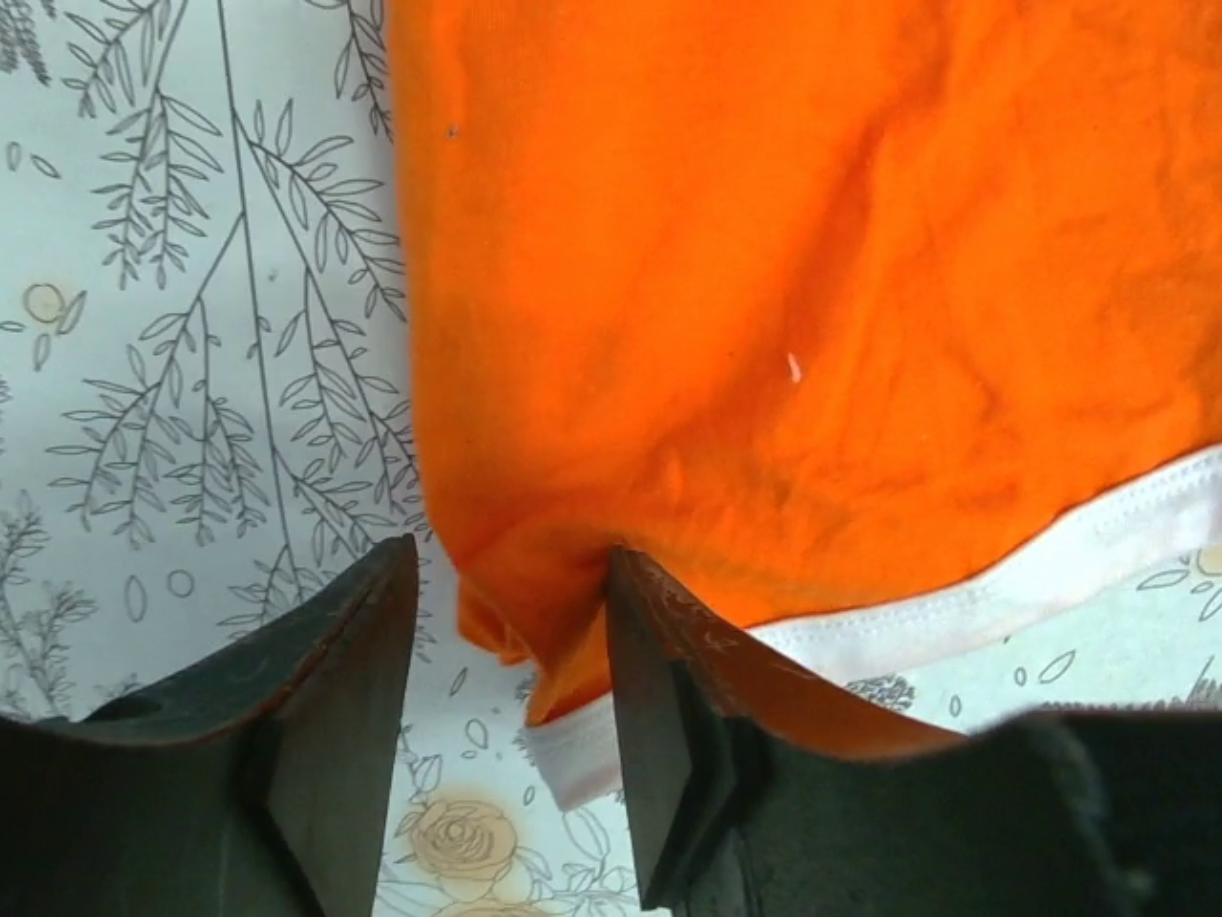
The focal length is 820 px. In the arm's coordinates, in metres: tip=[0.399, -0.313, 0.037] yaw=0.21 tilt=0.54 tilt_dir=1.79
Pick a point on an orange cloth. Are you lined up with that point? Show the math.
Orange cloth: at (871, 262)
Going straight down, the gripper lands at: (511, 565)
Offset right in the picture ≈ 0.060 m
Offset up in the picture ≈ 0.054 m
Picture right, in the arm's axes = (cos(yaw), sin(yaw)) = (cos(0.21), sin(0.21)) = (0.978, 0.208)
Picture up, in the arm's axes = (-sin(yaw), cos(yaw)) = (-0.208, 0.978)
Move = offset right × picture right + offset up × picture up = 0.060 × (0.978, 0.208) + 0.054 × (-0.208, 0.978) = (0.047, 0.065) m
Goal = tip + move = (0.399, -0.313) + (0.047, 0.065) = (0.446, -0.248) m
Length of the move = √(0.047² + 0.065²) = 0.080 m
Lined up (within 0.02 m)? 0.080 ≥ 0.02, so no
